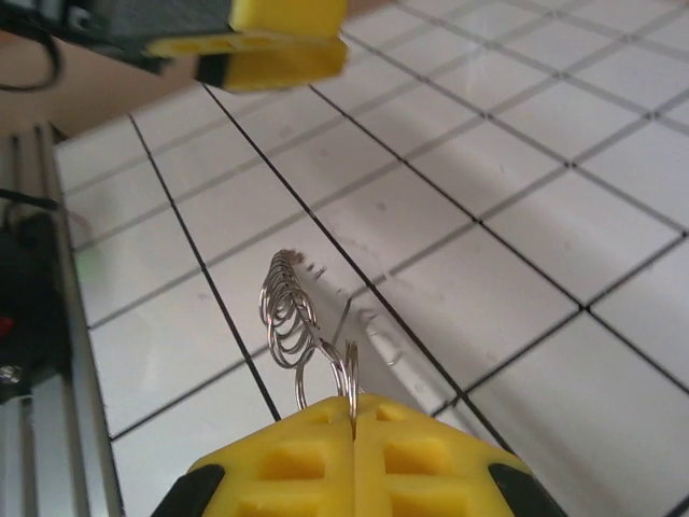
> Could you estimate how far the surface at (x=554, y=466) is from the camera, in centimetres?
21.9
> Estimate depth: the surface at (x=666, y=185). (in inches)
12.6
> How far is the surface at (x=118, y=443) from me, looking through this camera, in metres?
0.265
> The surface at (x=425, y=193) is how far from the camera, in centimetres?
36.0
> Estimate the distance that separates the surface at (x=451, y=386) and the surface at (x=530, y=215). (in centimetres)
15.2
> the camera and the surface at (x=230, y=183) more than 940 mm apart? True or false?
False
